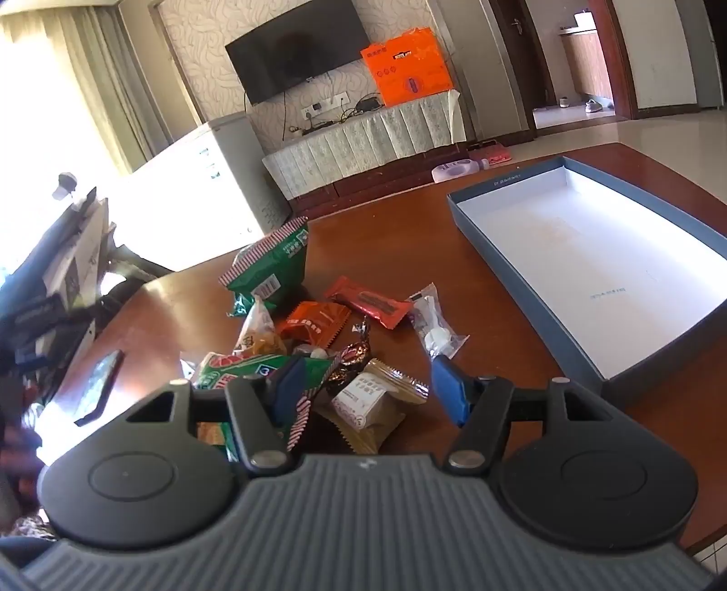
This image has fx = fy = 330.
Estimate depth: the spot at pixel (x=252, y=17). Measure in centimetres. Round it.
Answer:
about 174cm
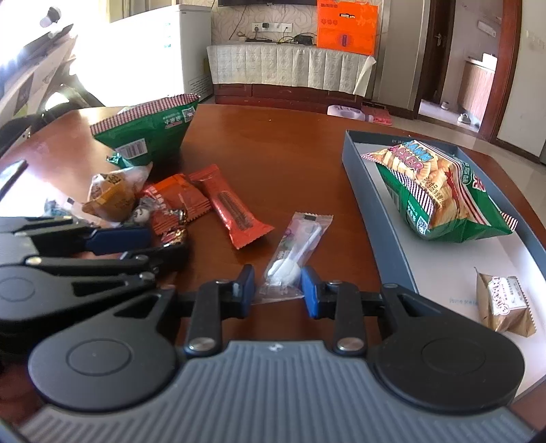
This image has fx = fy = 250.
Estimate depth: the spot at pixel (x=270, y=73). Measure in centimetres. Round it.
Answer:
about 168cm
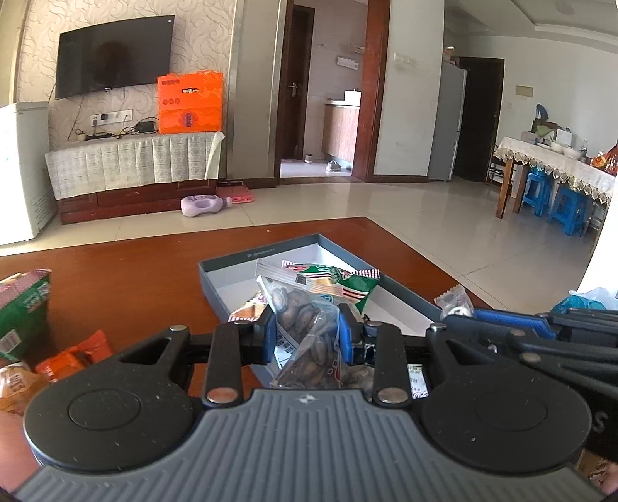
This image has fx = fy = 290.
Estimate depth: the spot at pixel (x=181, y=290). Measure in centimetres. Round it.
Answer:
about 33cm
